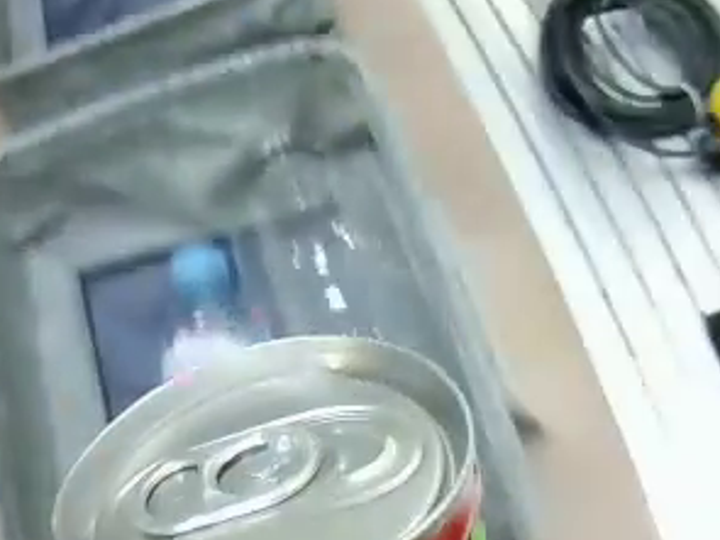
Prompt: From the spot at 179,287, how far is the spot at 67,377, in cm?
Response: 7.8 centimetres

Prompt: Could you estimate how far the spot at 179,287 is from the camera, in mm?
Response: 459 millimetres

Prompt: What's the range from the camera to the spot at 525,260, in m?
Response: 0.484 metres

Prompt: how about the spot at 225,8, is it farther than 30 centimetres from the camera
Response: yes

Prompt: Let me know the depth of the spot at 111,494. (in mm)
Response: 107 millimetres

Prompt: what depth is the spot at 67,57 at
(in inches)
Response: 18.9 inches

